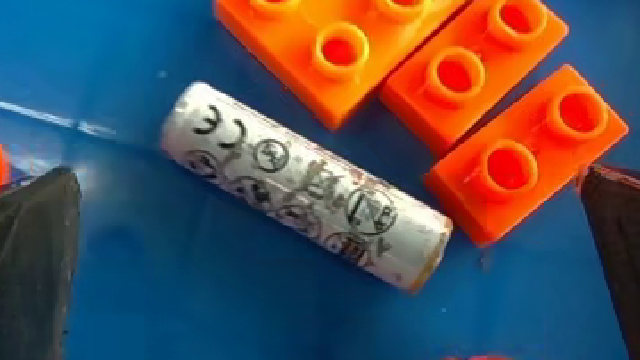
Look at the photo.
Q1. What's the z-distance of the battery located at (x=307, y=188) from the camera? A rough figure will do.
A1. Its depth is about 12 cm.

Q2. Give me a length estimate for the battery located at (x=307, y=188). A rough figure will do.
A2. Around 5 cm, longest side.

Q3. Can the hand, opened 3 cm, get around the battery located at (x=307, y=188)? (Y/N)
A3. Y

